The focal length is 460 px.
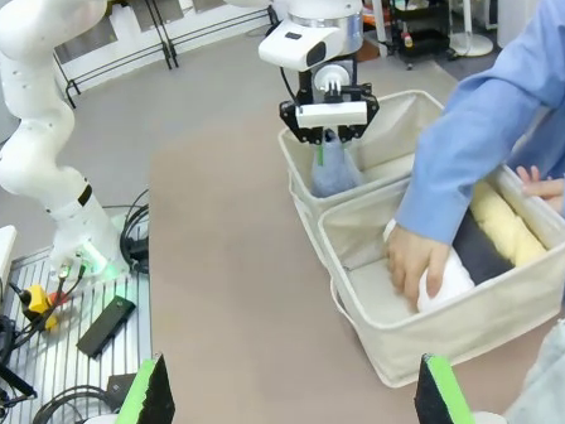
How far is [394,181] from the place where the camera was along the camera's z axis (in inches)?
24.57

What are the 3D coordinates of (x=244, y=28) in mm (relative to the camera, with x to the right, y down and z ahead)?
(-376, -1805, 4239)

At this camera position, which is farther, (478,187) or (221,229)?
(221,229)

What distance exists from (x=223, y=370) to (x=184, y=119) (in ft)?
8.97

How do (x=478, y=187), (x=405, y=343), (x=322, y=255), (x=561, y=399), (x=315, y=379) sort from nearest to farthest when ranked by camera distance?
(x=561, y=399) < (x=405, y=343) < (x=315, y=379) < (x=478, y=187) < (x=322, y=255)

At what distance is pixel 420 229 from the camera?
55.9cm

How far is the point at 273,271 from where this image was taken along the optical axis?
2.422ft

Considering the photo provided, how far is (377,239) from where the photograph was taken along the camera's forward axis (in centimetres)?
67.7

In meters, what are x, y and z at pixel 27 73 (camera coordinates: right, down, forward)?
(-0.464, -0.259, 0.720)

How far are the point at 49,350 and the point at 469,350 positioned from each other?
86.0 centimetres

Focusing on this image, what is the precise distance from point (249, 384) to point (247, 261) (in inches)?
9.02

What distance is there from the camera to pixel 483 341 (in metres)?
0.52

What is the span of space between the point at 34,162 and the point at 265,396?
2.104 feet

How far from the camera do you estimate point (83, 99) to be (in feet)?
13.40

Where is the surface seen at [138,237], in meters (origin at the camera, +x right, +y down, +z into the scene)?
(-0.353, 0.060, 1.081)

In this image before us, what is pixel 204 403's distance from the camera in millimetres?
587

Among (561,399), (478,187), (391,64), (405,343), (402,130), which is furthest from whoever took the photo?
(391,64)

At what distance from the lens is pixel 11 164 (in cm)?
80.4

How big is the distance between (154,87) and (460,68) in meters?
2.48

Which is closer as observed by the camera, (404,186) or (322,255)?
(404,186)

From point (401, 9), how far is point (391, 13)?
0.09 meters

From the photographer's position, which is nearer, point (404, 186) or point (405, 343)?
point (405, 343)

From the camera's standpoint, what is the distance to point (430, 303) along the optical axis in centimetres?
54.6
